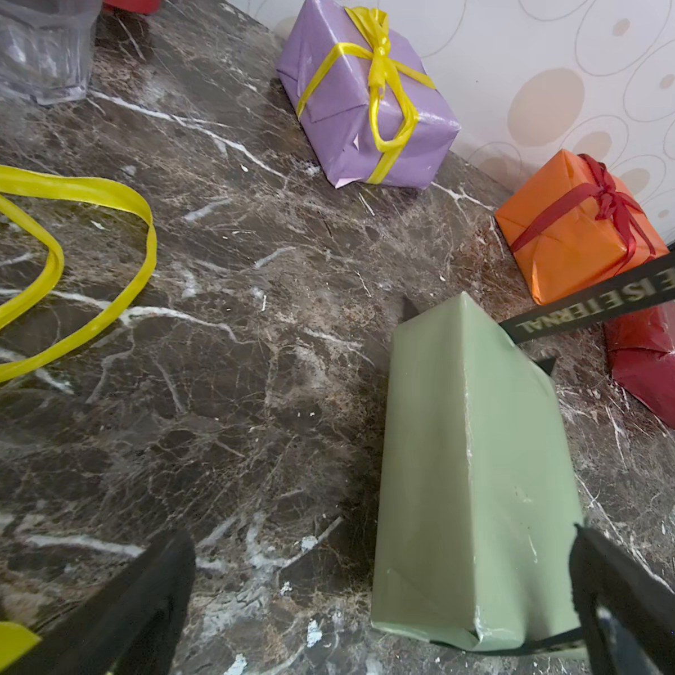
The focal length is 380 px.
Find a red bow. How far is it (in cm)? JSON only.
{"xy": [618, 205], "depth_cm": 41.6}
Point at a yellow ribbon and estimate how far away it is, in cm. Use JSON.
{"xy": [378, 40], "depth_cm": 34.1}
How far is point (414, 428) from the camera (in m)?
0.208
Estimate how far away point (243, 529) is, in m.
0.197
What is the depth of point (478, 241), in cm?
46.6
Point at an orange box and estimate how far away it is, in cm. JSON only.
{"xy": [577, 251], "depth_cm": 42.8}
